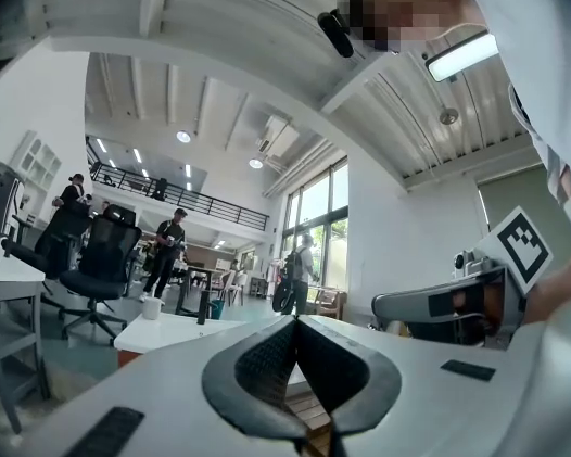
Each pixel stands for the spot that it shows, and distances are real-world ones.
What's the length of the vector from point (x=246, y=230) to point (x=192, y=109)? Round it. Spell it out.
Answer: Five hundred fifty-five centimetres
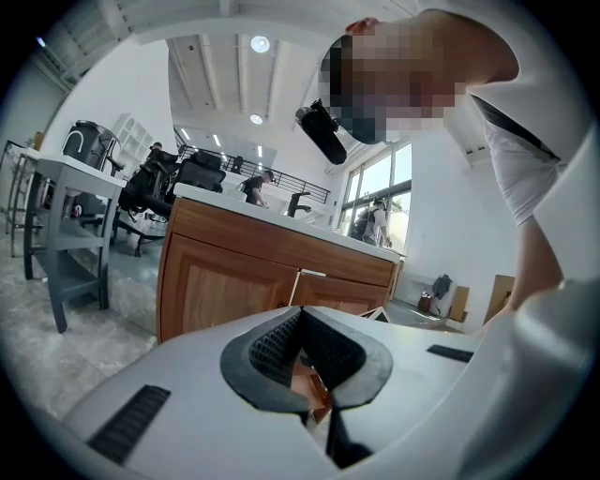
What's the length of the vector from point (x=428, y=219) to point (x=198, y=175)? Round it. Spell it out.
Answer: Three hundred eighty-three centimetres
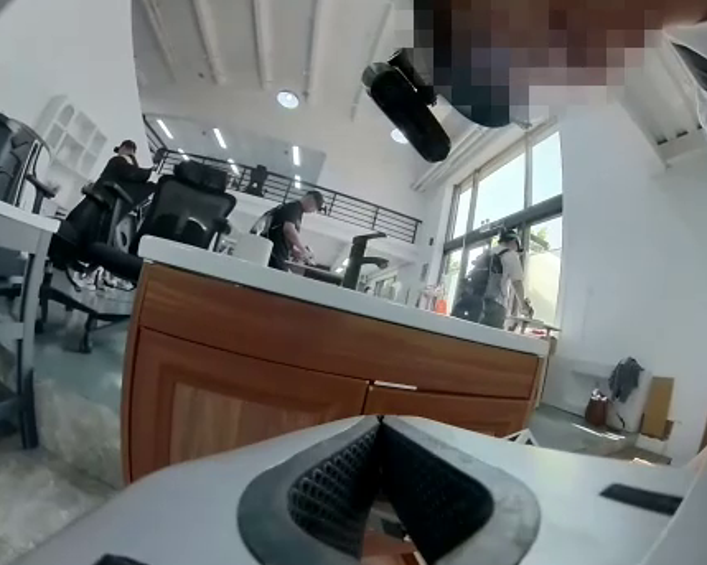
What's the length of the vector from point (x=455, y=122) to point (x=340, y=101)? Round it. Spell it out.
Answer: Three hundred thirty-five centimetres
